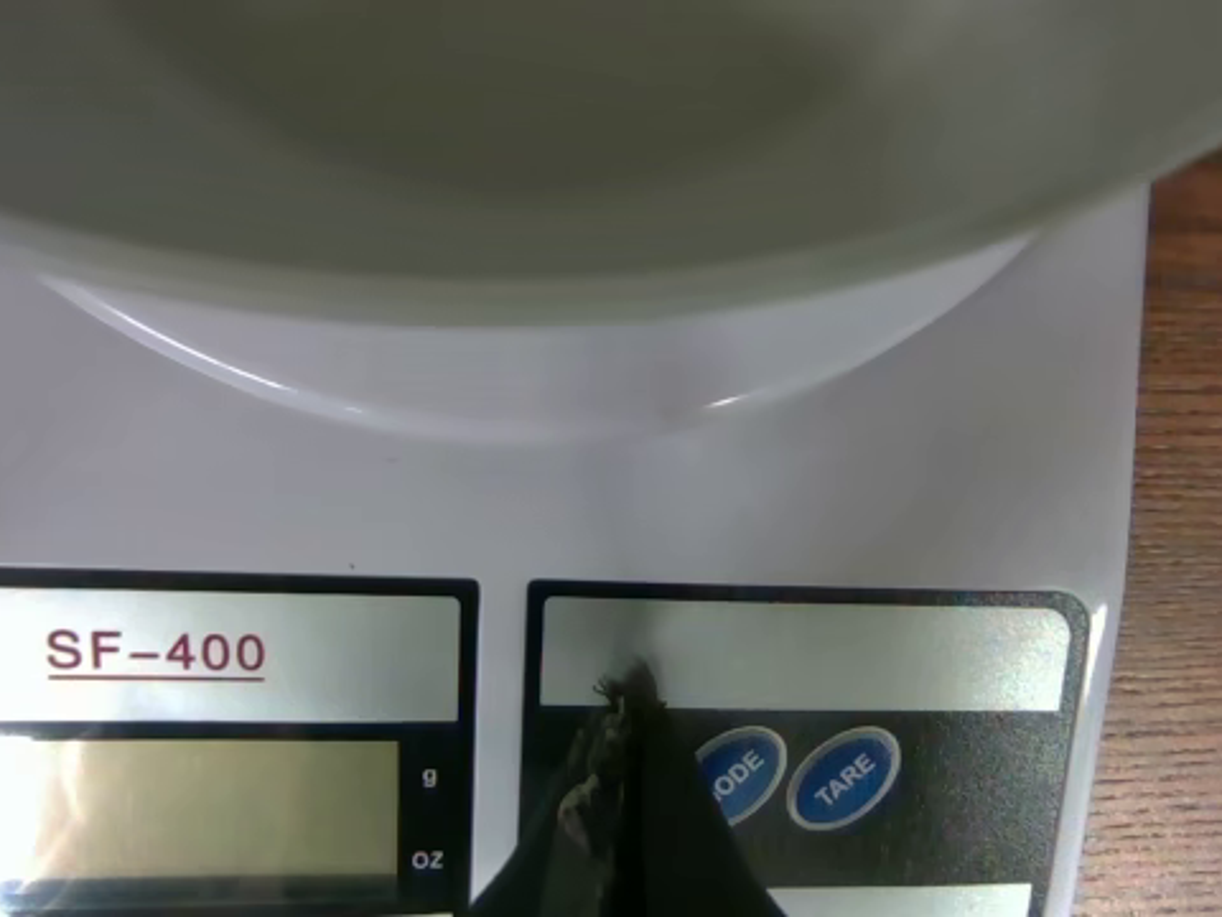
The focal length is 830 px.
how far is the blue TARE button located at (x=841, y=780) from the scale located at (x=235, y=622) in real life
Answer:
7.3 cm
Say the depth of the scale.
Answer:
9.0 cm
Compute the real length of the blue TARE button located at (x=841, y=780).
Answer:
1.6 cm
